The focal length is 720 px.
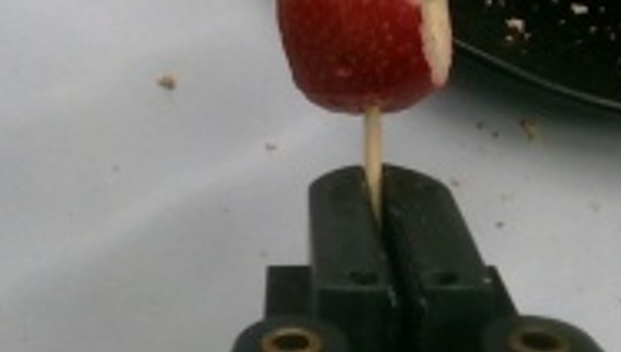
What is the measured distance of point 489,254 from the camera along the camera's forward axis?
169 millimetres

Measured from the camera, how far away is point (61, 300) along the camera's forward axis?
0.14 m

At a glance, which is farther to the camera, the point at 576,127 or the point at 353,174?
the point at 576,127

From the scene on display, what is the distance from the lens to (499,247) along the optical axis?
17.1 cm

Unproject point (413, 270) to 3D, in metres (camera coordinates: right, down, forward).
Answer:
(0.012, 0.011, 0.081)

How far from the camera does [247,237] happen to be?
0.526 ft

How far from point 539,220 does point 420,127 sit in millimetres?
38

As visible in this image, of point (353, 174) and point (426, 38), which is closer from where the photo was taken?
point (426, 38)

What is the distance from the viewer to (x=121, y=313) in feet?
0.47

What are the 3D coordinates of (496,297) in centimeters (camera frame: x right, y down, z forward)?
(2.1, 1.3, 8.0)

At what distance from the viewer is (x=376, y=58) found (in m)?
0.08

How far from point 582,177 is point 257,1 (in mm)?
102

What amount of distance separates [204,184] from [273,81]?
0.126 feet

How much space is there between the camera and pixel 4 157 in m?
0.16

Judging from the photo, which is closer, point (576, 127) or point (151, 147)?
point (151, 147)

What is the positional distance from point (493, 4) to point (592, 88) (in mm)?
42

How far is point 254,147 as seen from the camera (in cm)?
17.6
